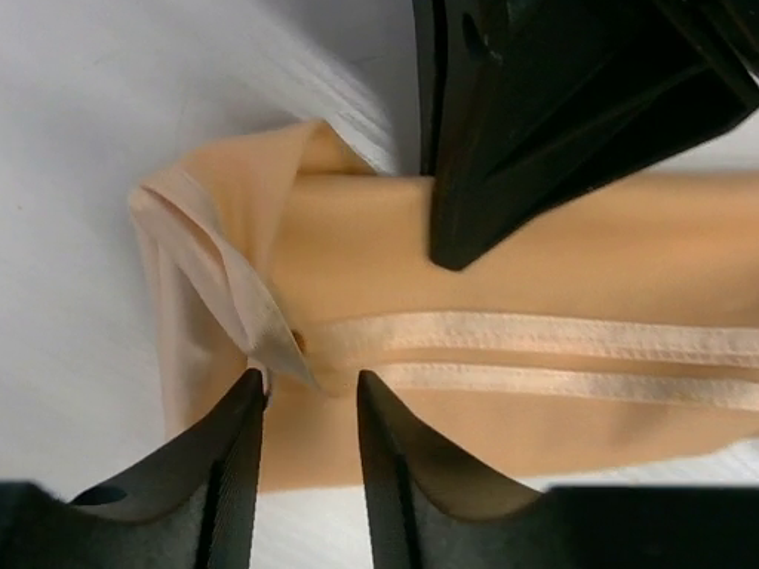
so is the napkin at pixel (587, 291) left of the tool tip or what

no

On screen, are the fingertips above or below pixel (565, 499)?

The fingertips appear above pixel (565, 499) in the picture.

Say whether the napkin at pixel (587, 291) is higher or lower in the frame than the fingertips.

In the frame, the napkin at pixel (587, 291) appears higher than the fingertips.

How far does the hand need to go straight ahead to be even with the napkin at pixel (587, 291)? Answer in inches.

1.3 in in the pointing direction.

